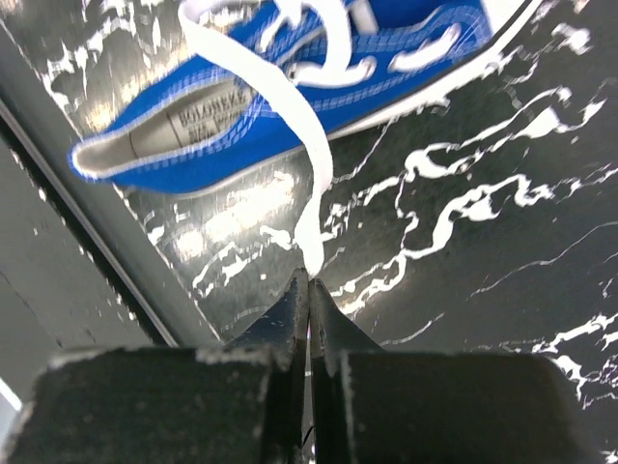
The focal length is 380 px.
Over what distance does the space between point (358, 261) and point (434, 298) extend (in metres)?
0.059

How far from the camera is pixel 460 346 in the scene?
268 mm

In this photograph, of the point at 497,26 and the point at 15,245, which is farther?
the point at 15,245

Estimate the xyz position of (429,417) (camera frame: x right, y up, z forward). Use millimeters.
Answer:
(10, -15, 31)

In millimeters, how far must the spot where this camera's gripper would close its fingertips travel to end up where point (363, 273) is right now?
113

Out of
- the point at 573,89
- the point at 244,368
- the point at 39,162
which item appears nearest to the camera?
the point at 244,368

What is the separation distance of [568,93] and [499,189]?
0.067 m

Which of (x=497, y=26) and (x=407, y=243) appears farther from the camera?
(x=407, y=243)

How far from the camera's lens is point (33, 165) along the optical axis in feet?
0.812

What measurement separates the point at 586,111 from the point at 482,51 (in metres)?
0.087

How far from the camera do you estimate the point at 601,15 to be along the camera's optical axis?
21.2 cm

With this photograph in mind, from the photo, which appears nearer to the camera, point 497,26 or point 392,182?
point 497,26

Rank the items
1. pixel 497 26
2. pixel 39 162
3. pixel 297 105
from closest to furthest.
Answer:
pixel 297 105 < pixel 497 26 < pixel 39 162

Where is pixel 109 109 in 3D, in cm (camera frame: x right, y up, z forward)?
(-12.7, 7.9, 23.4)

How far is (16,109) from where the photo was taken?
0.239m

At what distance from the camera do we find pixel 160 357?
3.4cm

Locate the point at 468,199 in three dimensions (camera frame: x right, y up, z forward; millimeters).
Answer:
(100, 23, 241)

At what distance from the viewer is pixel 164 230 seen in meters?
0.253

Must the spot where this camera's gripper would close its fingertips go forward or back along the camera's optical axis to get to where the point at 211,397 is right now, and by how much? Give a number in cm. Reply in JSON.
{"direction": "back", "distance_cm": 11.2}

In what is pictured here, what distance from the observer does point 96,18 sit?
8.70 inches

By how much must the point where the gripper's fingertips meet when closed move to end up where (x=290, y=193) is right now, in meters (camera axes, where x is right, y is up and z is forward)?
(-0.013, 0.046, 0.095)

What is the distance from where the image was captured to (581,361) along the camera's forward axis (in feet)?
0.878

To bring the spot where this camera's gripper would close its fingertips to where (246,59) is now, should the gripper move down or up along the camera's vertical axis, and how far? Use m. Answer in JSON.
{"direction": "up", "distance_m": 0.083}

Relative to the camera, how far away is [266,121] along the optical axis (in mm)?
177

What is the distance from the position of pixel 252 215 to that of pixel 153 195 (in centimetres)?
6.7

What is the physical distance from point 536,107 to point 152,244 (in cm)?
26.0

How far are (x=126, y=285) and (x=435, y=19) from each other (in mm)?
253
